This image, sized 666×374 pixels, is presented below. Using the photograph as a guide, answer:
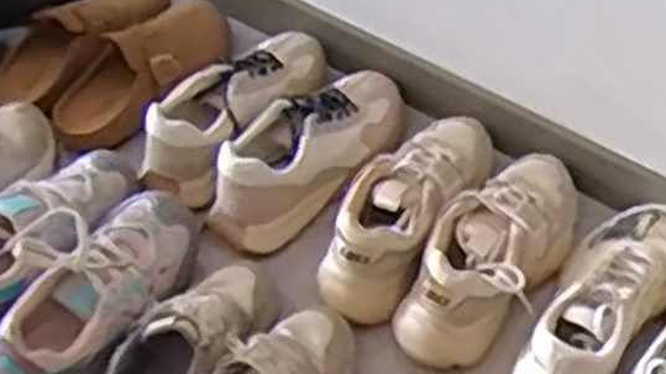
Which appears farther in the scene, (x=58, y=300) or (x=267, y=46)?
(x=267, y=46)

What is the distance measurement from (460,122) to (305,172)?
0.587ft

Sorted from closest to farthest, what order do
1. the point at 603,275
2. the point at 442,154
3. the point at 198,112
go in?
the point at 603,275
the point at 442,154
the point at 198,112

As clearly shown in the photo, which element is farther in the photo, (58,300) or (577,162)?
(577,162)

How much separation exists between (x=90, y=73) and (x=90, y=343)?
36.3 centimetres

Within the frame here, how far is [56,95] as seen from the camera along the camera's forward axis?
111.2 cm

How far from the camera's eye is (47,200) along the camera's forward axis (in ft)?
3.140

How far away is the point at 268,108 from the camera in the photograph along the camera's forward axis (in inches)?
39.39

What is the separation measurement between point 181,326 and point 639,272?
1.357 feet

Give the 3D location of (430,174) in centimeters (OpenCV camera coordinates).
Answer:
(9.4, -1.2, 94.6)

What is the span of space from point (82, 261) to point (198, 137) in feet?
0.588

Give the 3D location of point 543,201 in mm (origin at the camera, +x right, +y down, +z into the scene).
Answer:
(204, 14, 950)

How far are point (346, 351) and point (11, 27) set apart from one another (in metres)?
0.584

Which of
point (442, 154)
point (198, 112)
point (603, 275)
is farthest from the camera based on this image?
point (198, 112)

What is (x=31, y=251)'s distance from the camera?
878 mm

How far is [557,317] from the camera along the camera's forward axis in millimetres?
858

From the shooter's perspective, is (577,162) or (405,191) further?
(577,162)

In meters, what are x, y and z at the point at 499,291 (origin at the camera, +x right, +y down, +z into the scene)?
(0.151, 0.095, 0.885)

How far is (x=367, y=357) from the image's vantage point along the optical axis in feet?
3.041

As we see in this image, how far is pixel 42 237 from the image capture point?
919 millimetres

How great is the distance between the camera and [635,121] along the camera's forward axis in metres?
0.973

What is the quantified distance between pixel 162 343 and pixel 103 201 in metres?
0.171

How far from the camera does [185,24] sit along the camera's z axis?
1.141m
